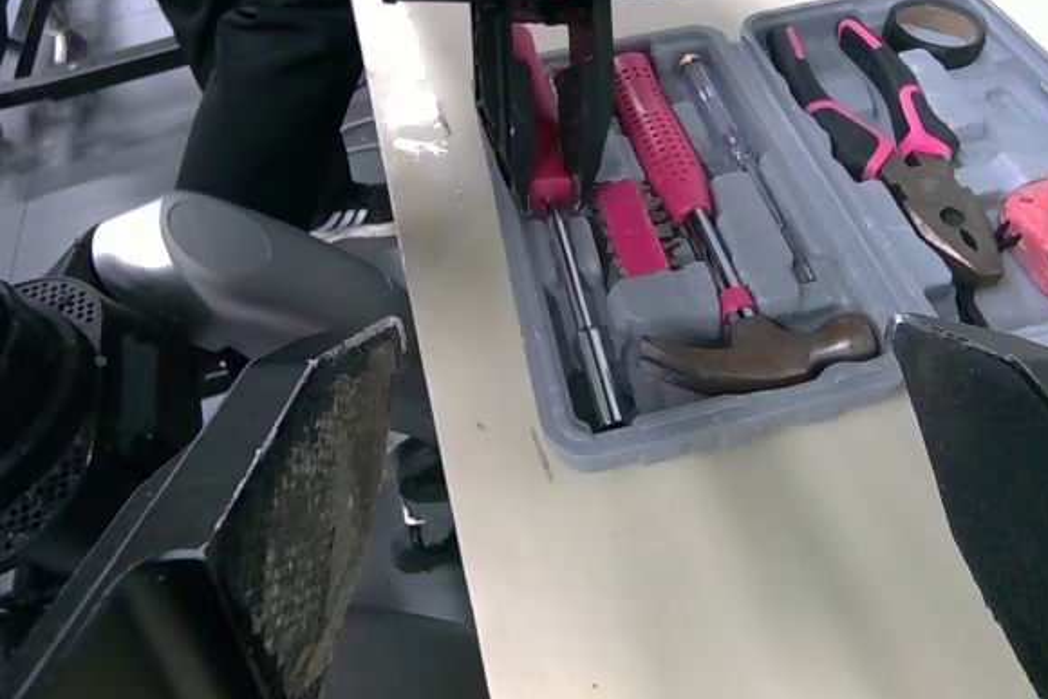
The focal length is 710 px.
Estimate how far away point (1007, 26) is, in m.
0.31
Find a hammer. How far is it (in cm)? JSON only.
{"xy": [765, 354], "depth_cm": 22.3}
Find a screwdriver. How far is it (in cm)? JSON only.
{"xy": [712, 111], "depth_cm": 29.9}
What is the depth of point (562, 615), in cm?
19.1
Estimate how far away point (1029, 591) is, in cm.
7.1
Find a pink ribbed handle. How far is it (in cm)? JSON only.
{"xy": [669, 159], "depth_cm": 27.6}
